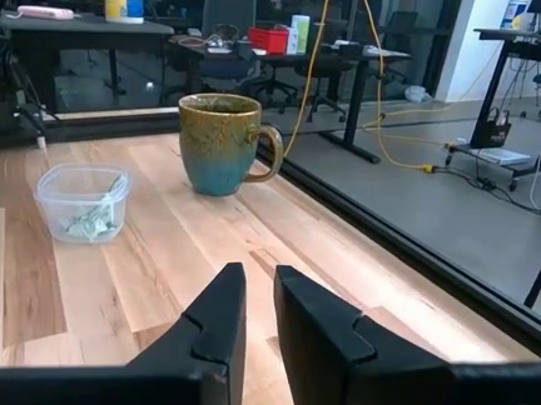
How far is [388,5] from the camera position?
4.454 meters

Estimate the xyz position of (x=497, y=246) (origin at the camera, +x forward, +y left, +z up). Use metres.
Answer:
(2.335, -1.221, -0.243)

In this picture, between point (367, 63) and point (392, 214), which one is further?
point (367, 63)

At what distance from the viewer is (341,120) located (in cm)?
400.5

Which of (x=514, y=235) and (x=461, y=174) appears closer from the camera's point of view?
(x=514, y=235)

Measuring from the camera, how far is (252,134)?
1.602 feet

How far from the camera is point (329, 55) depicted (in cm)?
300.1

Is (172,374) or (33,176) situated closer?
(172,374)

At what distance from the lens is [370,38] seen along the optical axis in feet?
12.076

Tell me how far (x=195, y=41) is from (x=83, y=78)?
135.9cm

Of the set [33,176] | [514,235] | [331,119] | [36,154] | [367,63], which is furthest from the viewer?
[331,119]

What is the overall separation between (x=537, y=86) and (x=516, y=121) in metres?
0.408

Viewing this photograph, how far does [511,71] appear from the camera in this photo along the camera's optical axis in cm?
367.2

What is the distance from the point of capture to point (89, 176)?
435mm

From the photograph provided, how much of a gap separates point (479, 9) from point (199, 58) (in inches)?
134.82

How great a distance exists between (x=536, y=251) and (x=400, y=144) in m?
1.707

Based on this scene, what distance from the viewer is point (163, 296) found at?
343 mm

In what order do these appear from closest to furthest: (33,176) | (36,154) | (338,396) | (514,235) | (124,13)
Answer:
(338,396)
(33,176)
(36,154)
(124,13)
(514,235)

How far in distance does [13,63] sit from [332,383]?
2.211 ft

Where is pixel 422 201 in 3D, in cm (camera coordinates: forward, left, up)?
(277.2, -98.0, 0.2)

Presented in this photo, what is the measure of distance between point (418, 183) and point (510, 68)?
1.382 meters

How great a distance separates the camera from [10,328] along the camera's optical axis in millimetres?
287

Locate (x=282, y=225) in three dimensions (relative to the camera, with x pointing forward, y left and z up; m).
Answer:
(0.478, -0.012, -0.027)
